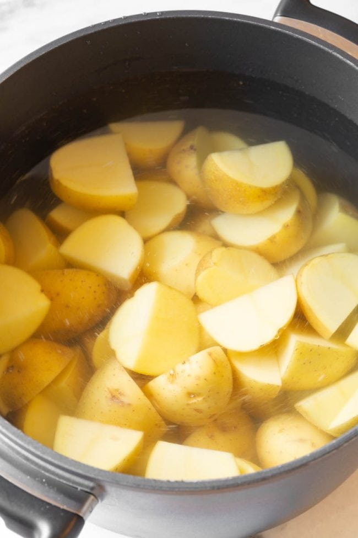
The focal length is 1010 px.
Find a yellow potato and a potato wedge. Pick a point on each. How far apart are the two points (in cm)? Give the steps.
Yellow potato: at (270, 228), depth ≈ 54.2 cm
Potato wedge: at (155, 329), depth ≈ 50.3 cm
Difference in the image plane ≈ 8.0 cm
Depth difference = 54.2 - 50.3 = 3.9 cm
Total distance = √(difference in the image plane² + depth difference²) = √(8.0² + 3.9²) = 8.9 cm
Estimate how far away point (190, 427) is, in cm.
49.4
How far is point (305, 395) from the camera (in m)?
0.501
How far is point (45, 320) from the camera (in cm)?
52.1
